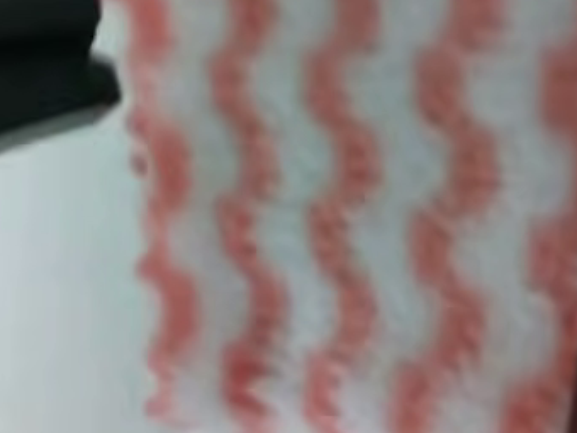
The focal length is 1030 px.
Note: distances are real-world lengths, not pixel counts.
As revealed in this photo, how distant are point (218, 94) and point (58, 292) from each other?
52 mm

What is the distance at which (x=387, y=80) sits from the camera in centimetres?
14.7

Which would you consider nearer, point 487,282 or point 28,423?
point 487,282

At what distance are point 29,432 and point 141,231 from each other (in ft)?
0.172

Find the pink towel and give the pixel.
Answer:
[426,106]

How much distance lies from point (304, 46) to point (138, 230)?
0.145 feet

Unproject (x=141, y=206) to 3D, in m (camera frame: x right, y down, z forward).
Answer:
(-0.024, -0.002, 0.170)

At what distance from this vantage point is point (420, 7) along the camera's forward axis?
0.473ft

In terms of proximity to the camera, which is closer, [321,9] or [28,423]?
[321,9]

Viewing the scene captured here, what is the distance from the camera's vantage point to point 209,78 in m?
0.158

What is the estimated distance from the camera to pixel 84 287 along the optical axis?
0.595 ft

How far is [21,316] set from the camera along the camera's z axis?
0.619 feet

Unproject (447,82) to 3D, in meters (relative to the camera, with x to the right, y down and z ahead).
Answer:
(0.022, -0.019, 0.145)

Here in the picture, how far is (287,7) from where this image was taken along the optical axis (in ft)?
0.494

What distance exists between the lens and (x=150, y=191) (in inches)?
6.63

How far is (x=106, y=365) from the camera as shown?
0.185 metres

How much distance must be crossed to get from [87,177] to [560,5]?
0.267ft
